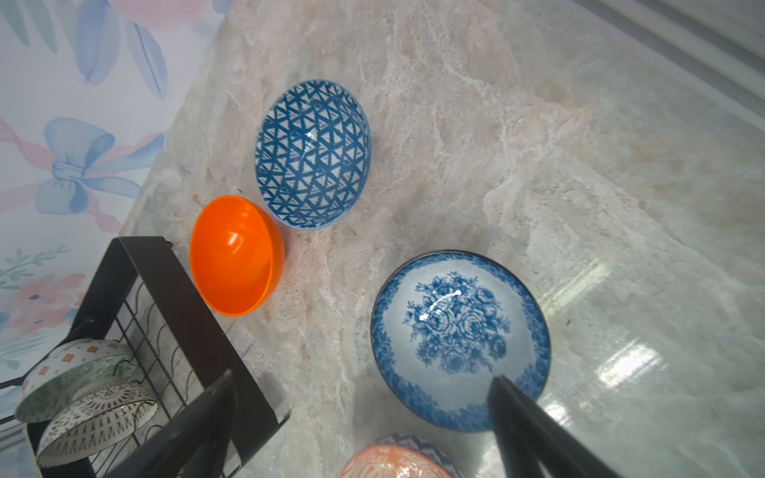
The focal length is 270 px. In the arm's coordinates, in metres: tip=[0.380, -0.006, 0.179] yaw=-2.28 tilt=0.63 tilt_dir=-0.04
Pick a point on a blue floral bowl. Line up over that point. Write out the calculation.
Blue floral bowl: at (458, 321)
Spot straight below the gripper: (430, 303)
Error right in the image ≈ 0.023 m
Error up in the image ≈ -0.013 m
Image right, in the arm's axes = (cos(yaw), sin(yaw)) = (cos(-2.28), sin(-2.28)) = (-0.651, -0.759)
Image up, in the arm's axes = (-sin(yaw), cos(yaw)) = (0.759, -0.651)
Move = error right × image right + error up × image up = 0.023 × (-0.651, -0.759) + (-0.013) × (0.759, -0.651) = (-0.025, -0.009) m
New position = tip + move = (0.380, -0.006) + (-0.025, -0.009) = (0.355, -0.015) m
Distance to move = √((-0.025)² + (-0.009)²) = 0.027 m
Lined up before moving (within 0.02 m)? 0.027 ≥ 0.02, so no
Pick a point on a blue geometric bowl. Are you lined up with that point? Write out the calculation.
Blue geometric bowl: at (314, 145)
Spot straight below the gripper: (430, 303)
Error right in the image ≈ -0.113 m
Error up in the image ≈ 0.144 m
Image right, in the arm's axes = (cos(yaw), sin(yaw)) = (cos(-2.28), sin(-2.28)) = (-0.651, -0.759)
Image up, in the arm's axes = (-sin(yaw), cos(yaw)) = (0.759, -0.651)
Move = error right × image right + error up × image up = -0.113 × (-0.651, -0.759) + 0.144 × (0.759, -0.651) = (0.183, -0.008) m
New position = tip + move = (0.380, -0.006) + (0.183, -0.008) = (0.563, -0.014) m
Distance to move = √(0.183² + (-0.008)²) = 0.183 m
Lined up (within 0.02 m)? 0.183 ≥ 0.02, so no
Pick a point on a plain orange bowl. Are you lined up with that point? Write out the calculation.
Plain orange bowl: at (237, 244)
Spot straight below the gripper: (430, 303)
Error right in the image ≈ -0.205 m
Error up in the image ≈ 0.048 m
Image right, in the arm's axes = (cos(yaw), sin(yaw)) = (cos(-2.28), sin(-2.28)) = (-0.651, -0.759)
Image up, in the arm's axes = (-sin(yaw), cos(yaw)) = (0.759, -0.651)
Move = error right × image right + error up × image up = -0.205 × (-0.651, -0.759) + 0.048 × (0.759, -0.651) = (0.170, 0.124) m
New position = tip + move = (0.380, -0.006) + (0.170, 0.124) = (0.550, 0.118) m
Distance to move = √(0.170² + 0.124²) = 0.210 m
Lined up (within 0.02 m)? 0.210 ≥ 0.02, so no
